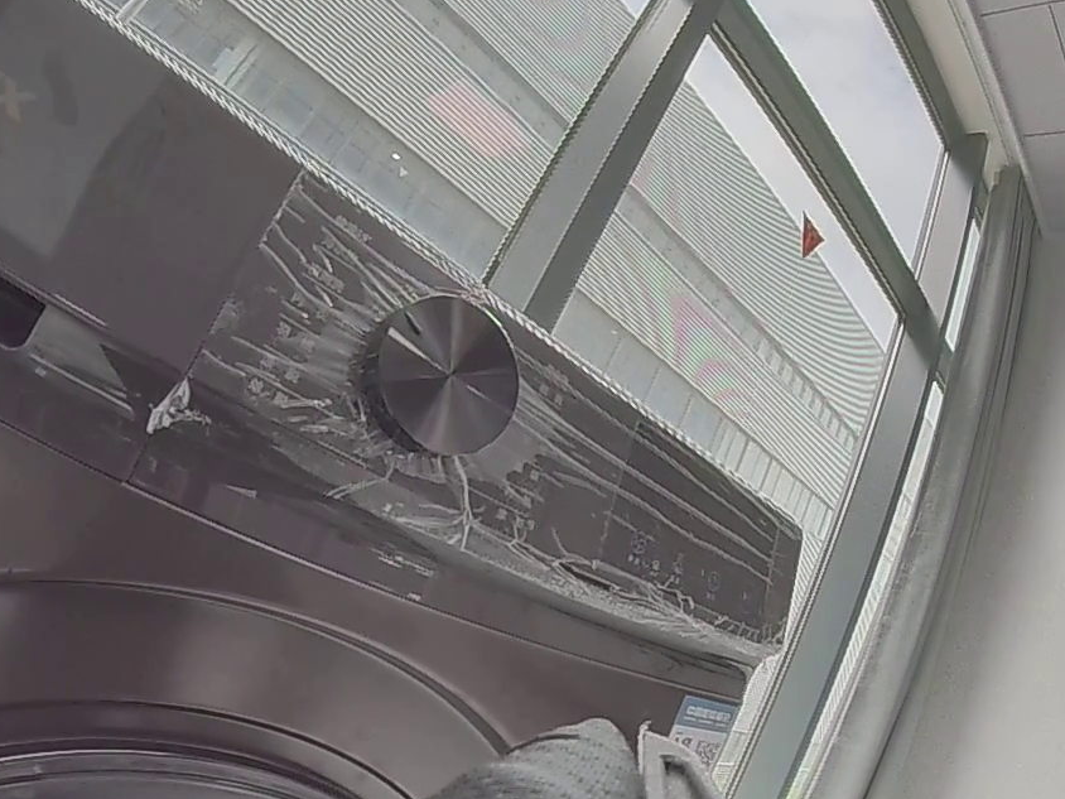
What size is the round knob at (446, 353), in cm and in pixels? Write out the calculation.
Physical size ≈ 5.8 cm
Endpoints: (446, 294), (446, 455)
Size in pixels = 455 − 294 = 161 px
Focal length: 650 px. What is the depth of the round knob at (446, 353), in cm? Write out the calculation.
Depth = focal length × physical size / size in pixels = 650 × 5.8 / 161 = 23.4 cm
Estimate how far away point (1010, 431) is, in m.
2.341
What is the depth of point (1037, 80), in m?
2.035
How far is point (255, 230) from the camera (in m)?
0.195
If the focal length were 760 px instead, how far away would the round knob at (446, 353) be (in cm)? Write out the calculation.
Depth = focal length × physical size / size in pixels = 760 × 5.8 / 161 = 27.4 cm
